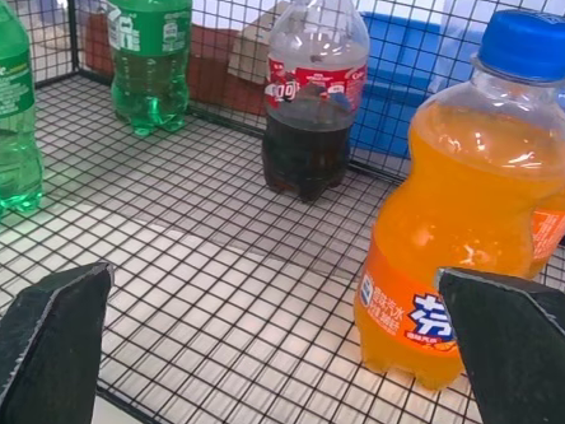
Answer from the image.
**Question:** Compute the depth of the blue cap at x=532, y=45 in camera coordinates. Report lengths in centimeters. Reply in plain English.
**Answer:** From where the picture was taken, the blue cap at x=532, y=45 is about 17.7 cm away.

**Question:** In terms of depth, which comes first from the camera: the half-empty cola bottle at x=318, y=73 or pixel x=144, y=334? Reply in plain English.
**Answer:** Weighing the half-empty cola bottle at x=318, y=73 against pixel x=144, y=334 for camera distance, the nearer is pixel x=144, y=334.

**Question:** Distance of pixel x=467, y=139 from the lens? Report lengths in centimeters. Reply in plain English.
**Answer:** The distance from the camera to pixel x=467, y=139 is 18.9 cm.

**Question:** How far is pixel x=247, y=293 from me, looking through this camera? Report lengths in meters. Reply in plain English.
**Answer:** From the viewpoint of this photo, pixel x=247, y=293 is 0.287 m away.

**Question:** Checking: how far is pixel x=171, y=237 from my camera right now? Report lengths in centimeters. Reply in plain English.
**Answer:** The z-distance from the camera to pixel x=171, y=237 is 31.7 cm.

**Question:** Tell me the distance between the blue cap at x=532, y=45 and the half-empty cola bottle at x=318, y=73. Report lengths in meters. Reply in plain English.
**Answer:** The distance of the blue cap at x=532, y=45 from the half-empty cola bottle at x=318, y=73 is about 0.158 m.

